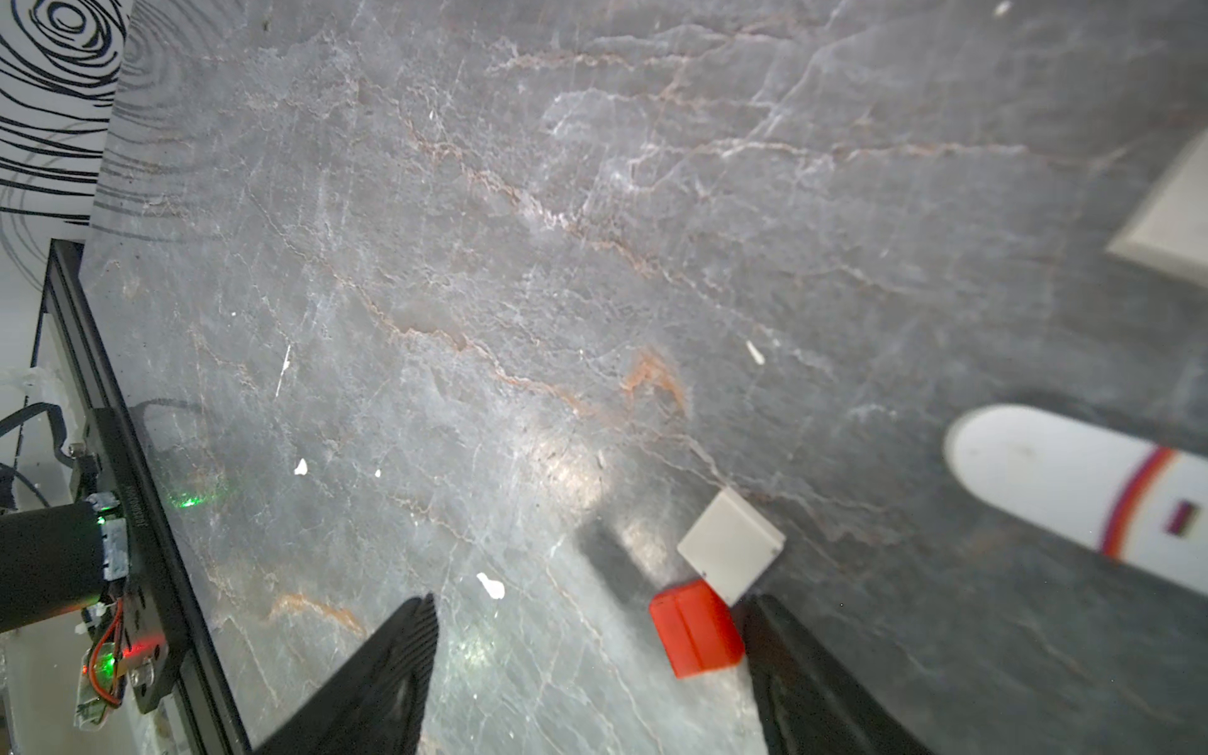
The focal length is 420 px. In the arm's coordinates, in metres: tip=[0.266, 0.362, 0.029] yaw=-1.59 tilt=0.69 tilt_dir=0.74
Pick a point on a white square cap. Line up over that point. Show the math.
White square cap: at (730, 546)
Where the gripper would land: (631, 581)
Gap right in the picture: about 0.027 m
Gap up in the picture: about 0.015 m
Picture right, in the arm's axes = (cos(yaw), sin(yaw)) = (cos(-1.59), sin(-1.59)) = (-0.019, -1.000)
Picture up, in the arm's axes = (-sin(yaw), cos(yaw)) = (1.000, -0.019)
Move = gap right * picture right + gap up * picture up = 0.027 * (-0.019, -1.000) + 0.015 * (1.000, -0.019) = (0.014, -0.027) m
New position = tip + move = (0.266, 0.362) + (0.014, -0.027) = (0.280, 0.335) m
Length of the move = sqrt(0.014^2 + (-0.027)^2) = 0.030 m
Lined up before the move (within 0.02 m)? 0.030 >= 0.02, so no
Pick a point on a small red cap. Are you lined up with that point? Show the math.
Small red cap: at (696, 628)
Where the gripper would land: (631, 581)
Gap right in the picture: about 0.020 m
Gap up in the picture: about -0.004 m
Picture right, in the arm's axes = (cos(yaw), sin(yaw)) = (cos(-1.59), sin(-1.59)) = (-0.019, -1.000)
Picture up, in the arm's axes = (-sin(yaw), cos(yaw)) = (1.000, -0.019)
Move = gap right * picture right + gap up * picture up = 0.020 * (-0.019, -1.000) + (-0.004) * (1.000, -0.019) = (-0.004, -0.020) m
New position = tip + move = (0.266, 0.362) + (-0.004, -0.020) = (0.262, 0.342) m
Length of the move = sqrt((-0.004)^2 + (-0.020)^2) = 0.02040 m
Lined up (within 0.02 m)? 0.02040 >= 0.02, so no
